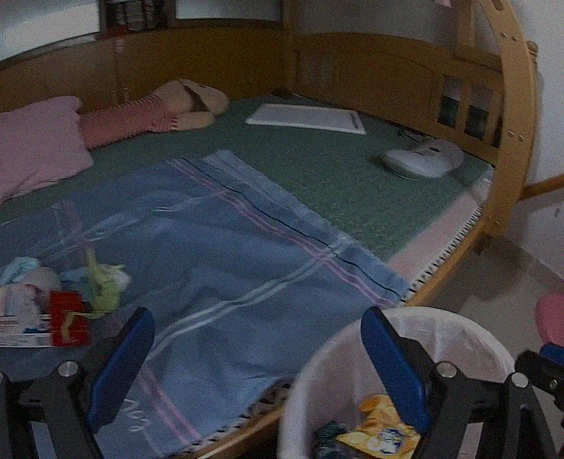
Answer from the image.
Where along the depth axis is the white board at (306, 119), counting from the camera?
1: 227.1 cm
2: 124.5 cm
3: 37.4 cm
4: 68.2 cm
2

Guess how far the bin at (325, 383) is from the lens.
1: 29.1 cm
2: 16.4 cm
1

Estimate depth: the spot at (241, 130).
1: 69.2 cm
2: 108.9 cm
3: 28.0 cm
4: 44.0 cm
2

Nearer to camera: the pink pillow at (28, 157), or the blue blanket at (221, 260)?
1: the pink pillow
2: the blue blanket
2

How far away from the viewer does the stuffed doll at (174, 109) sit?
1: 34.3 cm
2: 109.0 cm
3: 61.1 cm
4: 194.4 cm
2

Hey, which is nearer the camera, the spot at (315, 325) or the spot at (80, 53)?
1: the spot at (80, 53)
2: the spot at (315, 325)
2

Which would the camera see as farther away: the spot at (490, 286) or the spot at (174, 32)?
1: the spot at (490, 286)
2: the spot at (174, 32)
2

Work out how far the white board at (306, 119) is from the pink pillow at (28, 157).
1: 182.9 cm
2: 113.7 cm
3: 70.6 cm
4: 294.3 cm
2

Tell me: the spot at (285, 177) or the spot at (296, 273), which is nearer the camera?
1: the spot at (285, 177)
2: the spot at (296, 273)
2

